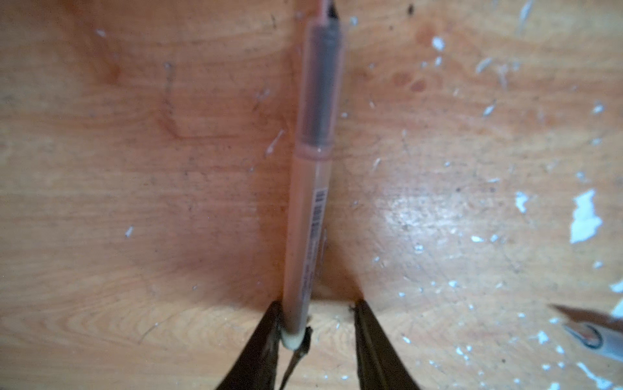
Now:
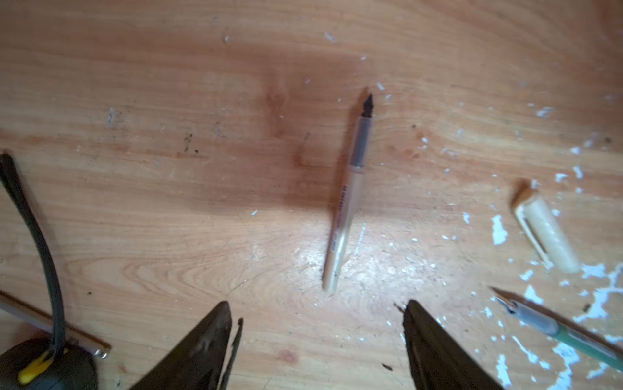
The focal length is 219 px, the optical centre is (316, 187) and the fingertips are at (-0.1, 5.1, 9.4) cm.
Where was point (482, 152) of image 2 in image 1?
[578, 56]
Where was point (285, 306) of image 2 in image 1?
[225, 348]
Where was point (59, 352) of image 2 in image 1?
out of view
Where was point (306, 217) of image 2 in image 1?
[218, 230]
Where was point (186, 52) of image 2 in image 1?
out of view
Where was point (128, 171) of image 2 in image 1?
out of view
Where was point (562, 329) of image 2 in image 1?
out of view
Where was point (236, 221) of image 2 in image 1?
[105, 247]
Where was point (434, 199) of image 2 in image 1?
[458, 174]
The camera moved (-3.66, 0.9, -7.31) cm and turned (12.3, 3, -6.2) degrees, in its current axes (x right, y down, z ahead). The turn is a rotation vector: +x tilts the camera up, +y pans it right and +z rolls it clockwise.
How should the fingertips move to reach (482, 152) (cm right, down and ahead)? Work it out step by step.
Same point in image 1: (578, 56)
Lens distortion: small
Corrected for the turn = (578, 56) rotated by (-12.3, -3, 6.2) degrees = (541, 142)
Shift in x = 541 - 482 = 59 px
Pixels from centre = 541 - 316 = 225 px
Depth = (focal length * move right - pixels from centre * move ahead) / shift = (219 * (-3.66) - 225 * (-7.31)) / 59 = (-801.54 - (-1644.75)) / 59 = 843.21 / 59 = 14.3 cm
Right of the camera: about 10.9 cm
Down from the camera: about -2.1 cm
Offset = (right, down, depth) - fingertips = (10.9, -2.1, 14.3) - (-0.1, 5.1, 9.4) = (11.0, -7.2, 4.9) cm
Is that point where the fingertips would close? no
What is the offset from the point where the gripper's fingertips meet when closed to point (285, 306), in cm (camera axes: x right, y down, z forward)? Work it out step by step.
Same point in image 1: (225, 348)
Lens distortion: small
Corrected for the turn = (225, 348) rotated by (-12.3, -3, 6.2) degrees = (165, 427)
Shift in y = 427 - 306 = 121 px
Pixels from centre = 427 - 187 = 240 px
Depth = (focal length * move down - pixels from centre * move ahead) / shift = (219 * 0.9 - 240 * (-7.31)) / 121 = (197.1 - (-1754.4)) / 121 = 1951.5 / 121 = 16.1 cm
Right of the camera: about -2.3 cm
Down from the camera: about 8.2 cm
Offset = (right, down, depth) - fingertips = (-2.3, 8.2, 16.1) - (-0.1, 5.1, 9.4) = (-2.2, 3.1, 6.7) cm
Is that point where the fingertips would close? no
